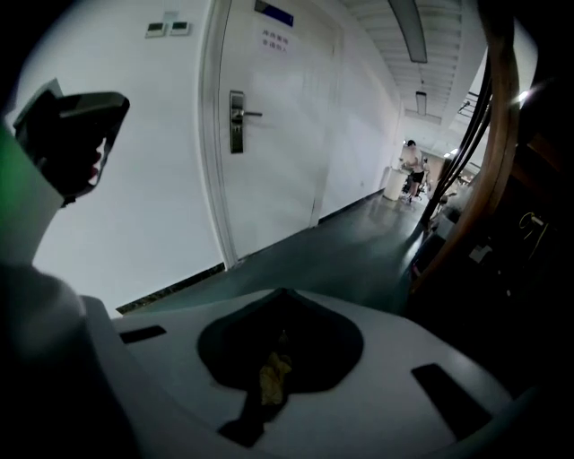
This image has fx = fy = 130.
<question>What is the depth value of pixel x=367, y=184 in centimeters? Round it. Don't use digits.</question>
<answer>two hundred twenty-five centimetres</answer>
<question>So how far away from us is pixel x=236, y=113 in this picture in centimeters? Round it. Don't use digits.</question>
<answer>fifty-six centimetres</answer>
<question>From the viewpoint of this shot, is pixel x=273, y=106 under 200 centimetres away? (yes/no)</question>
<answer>yes</answer>
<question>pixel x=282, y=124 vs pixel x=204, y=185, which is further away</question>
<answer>pixel x=282, y=124</answer>
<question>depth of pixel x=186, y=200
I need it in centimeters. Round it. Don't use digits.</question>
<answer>sixty-three centimetres</answer>
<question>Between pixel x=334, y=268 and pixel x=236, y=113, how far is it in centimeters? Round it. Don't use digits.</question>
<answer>one hundred twenty-nine centimetres</answer>
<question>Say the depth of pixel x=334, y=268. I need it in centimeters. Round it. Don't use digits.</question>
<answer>one hundred ten centimetres</answer>
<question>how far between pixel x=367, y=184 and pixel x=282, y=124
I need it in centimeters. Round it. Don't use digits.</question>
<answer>two hundred fifteen centimetres</answer>
